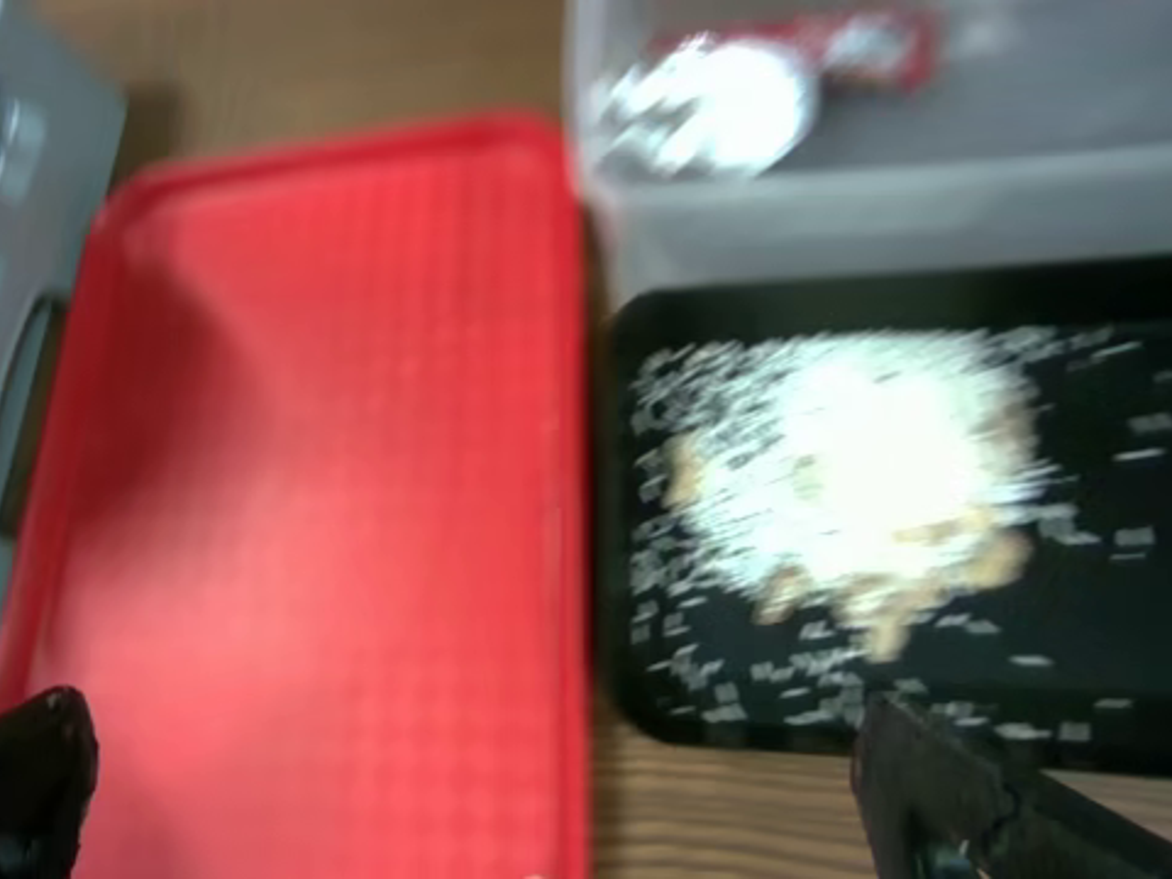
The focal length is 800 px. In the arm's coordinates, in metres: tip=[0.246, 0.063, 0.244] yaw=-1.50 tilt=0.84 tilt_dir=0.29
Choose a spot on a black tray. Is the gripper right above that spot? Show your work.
Black tray: at (1146, 626)
Going straight down, the gripper lands at: (616, 751)
Offset right in the picture ≈ 0.196 m
Offset up in the picture ≈ 0.043 m
Picture right, in the arm's axes = (cos(yaw), sin(yaw)) = (cos(-1.50), sin(-1.50)) = (0.071, -0.997)
Picture up, in the arm's axes = (-sin(yaw), cos(yaw)) = (0.997, 0.071)
Move = offset right · picture right + offset up · picture up = 0.196 · (0.071, -0.997) + 0.043 · (0.997, 0.071) = (0.057, -0.192) m
Goal = tip + move = (0.246, 0.063) + (0.057, -0.192) = (0.303, -0.129) m
Distance to move = √(0.057² + (-0.192)²) = 0.200 m
Lined up (within 0.02 m)? 0.200 ≥ 0.02, so no
